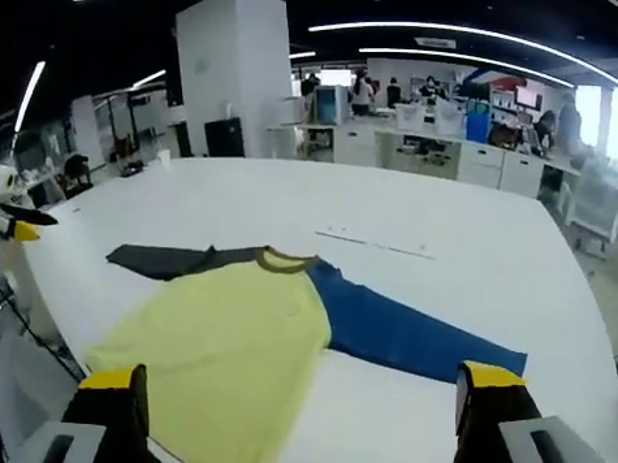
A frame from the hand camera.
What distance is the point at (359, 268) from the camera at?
Its depth is about 53.4cm.
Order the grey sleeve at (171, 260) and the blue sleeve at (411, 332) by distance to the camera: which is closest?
The closer one is the blue sleeve.
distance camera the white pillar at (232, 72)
Estimated at 260.0cm.
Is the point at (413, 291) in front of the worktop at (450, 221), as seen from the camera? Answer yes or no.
yes
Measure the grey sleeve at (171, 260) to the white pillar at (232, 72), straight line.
That's roughly 277.5cm.
